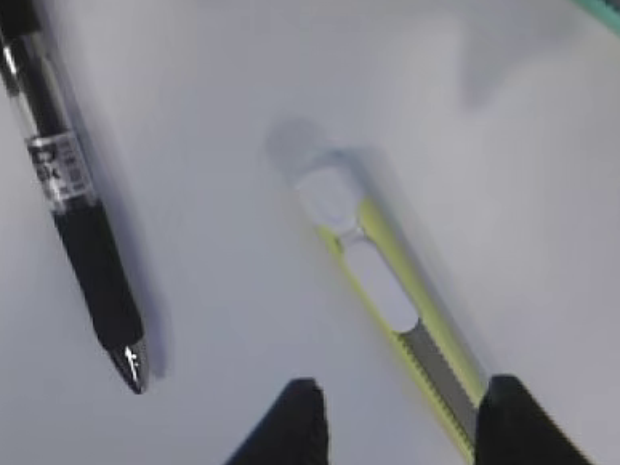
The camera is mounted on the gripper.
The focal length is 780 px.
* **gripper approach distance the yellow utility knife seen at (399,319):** 70 millimetres
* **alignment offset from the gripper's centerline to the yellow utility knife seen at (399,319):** right by 2 millimetres; down by 27 millimetres
